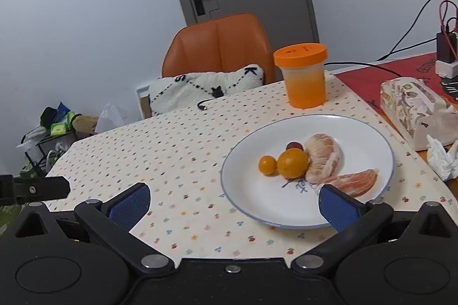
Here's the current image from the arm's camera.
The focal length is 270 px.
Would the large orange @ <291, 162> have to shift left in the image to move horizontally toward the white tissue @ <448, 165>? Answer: No
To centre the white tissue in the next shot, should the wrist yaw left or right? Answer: Right
